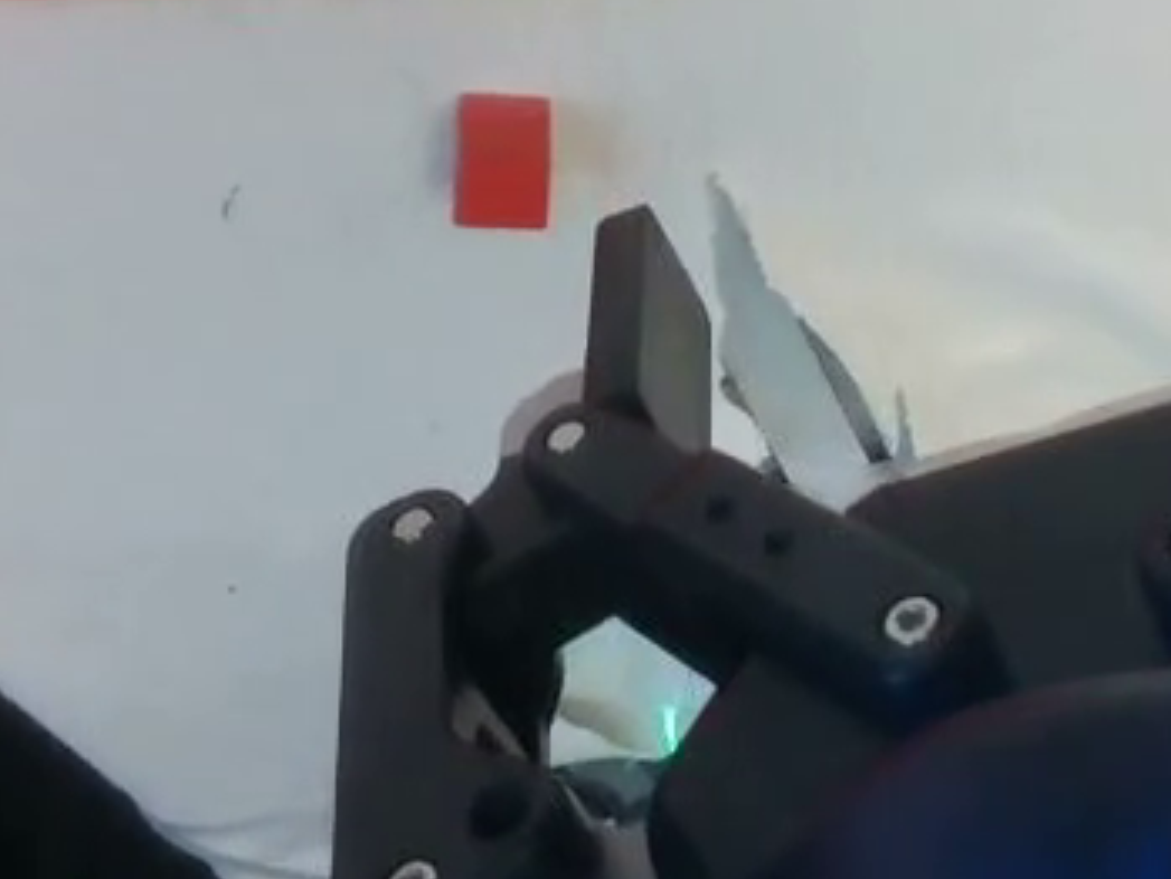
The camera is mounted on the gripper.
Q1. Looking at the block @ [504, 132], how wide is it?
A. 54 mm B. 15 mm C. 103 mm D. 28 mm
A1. D

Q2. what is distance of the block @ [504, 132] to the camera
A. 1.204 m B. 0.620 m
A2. B

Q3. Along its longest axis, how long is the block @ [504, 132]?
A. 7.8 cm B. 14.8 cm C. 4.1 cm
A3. C

